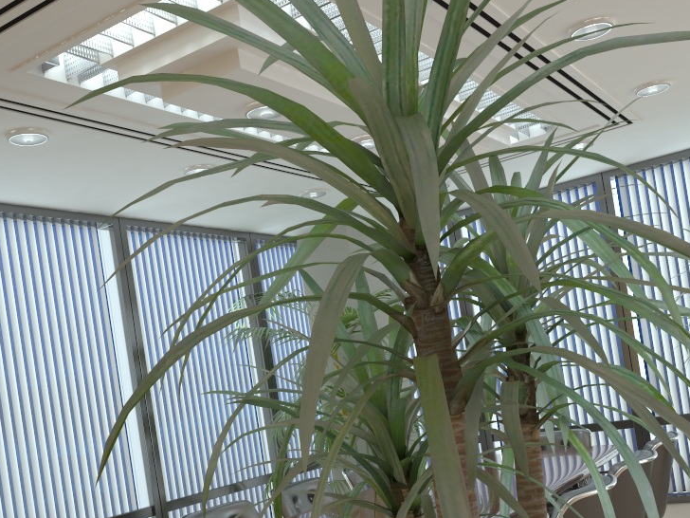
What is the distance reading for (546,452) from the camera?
20.2ft

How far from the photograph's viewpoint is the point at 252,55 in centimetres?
377

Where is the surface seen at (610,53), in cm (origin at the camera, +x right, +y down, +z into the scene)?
(145, -110, 476)

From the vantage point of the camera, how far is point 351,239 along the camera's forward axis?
3.34 feet

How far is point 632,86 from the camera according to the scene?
540cm

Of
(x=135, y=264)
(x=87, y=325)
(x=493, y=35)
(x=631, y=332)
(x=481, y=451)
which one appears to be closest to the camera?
(x=493, y=35)

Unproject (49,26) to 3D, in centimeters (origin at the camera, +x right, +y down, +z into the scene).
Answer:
(-116, -91, 345)

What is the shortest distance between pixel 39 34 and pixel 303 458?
326cm

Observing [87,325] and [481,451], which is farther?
[481,451]

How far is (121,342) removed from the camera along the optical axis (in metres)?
6.47

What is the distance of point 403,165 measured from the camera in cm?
91

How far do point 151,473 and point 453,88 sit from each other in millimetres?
5895

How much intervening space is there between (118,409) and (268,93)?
5.82 m

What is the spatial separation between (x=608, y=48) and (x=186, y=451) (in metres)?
6.51

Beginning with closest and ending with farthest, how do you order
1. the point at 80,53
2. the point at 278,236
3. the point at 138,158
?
the point at 278,236 < the point at 80,53 < the point at 138,158

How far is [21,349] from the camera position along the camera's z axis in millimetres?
5740

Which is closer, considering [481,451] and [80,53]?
[80,53]

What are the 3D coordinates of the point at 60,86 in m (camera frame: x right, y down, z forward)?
(-1.32, -0.78, 4.01)

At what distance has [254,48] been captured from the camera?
146 inches

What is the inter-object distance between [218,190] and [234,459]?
2.50m

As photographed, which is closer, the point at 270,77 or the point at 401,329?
the point at 401,329

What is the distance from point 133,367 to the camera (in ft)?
21.0

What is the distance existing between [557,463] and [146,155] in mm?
3282
